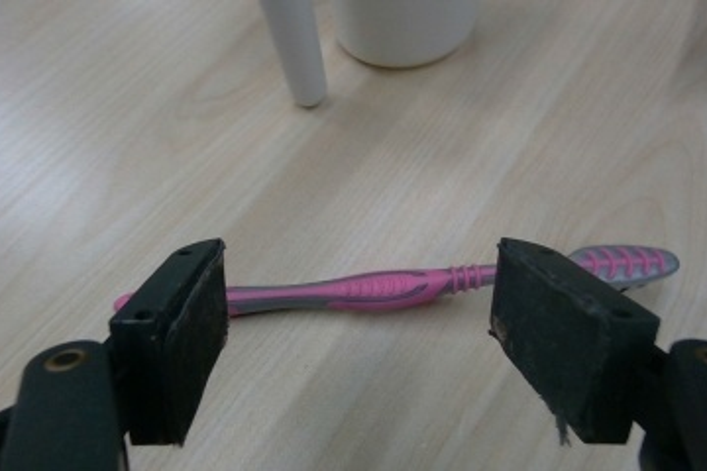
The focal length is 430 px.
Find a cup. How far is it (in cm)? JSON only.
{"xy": [397, 34], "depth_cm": 18.5}
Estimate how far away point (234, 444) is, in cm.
13.3
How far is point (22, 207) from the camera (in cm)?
19.9
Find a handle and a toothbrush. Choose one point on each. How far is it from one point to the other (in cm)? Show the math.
Handle: at (303, 63), depth ≈ 17.5 cm
Toothbrush: at (627, 265), depth ≈ 12.9 cm
Offset across the image ≈ 12.9 cm
Depth offset = 17.5 - 12.9 = 4.6 cm
Distance = sqrt(offset across the image^2 + depth offset^2) = sqrt(12.9^2 + 4.6^2) = 13.7 cm
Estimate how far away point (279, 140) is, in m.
0.194
